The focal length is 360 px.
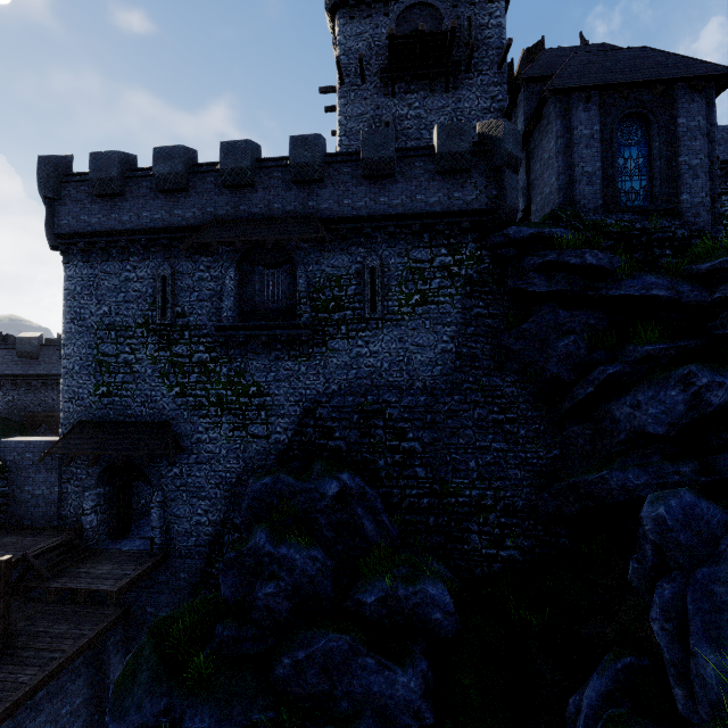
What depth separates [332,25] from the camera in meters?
22.7

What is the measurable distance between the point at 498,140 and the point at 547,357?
28.6 ft

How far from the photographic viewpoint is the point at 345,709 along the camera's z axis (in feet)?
30.4

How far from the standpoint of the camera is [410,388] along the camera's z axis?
1498 centimetres

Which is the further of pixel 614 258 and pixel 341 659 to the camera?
pixel 614 258

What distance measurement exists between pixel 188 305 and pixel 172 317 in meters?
0.89

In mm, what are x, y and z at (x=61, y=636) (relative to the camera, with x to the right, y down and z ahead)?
(-11434, 10314, 13781)

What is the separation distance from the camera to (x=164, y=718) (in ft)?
32.8

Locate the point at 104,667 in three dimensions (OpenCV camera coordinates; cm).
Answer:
(-1062, 1239, 1488)

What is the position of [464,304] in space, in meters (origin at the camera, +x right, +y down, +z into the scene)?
(4.10, -2.43, 14.84)

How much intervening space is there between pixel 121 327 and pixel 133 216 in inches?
194

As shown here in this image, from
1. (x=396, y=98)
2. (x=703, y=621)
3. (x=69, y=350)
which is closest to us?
(x=703, y=621)

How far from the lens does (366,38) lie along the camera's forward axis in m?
21.6

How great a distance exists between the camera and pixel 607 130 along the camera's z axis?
570 inches

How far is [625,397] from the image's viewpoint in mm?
11625

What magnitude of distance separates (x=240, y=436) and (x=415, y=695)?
10634 mm

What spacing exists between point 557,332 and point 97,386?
19553mm

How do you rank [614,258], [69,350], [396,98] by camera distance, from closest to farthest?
[614,258], [69,350], [396,98]

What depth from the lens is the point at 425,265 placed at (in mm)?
15117

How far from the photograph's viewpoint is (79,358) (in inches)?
653

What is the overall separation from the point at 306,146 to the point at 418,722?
19.2 meters

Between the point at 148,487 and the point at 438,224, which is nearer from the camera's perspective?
the point at 438,224
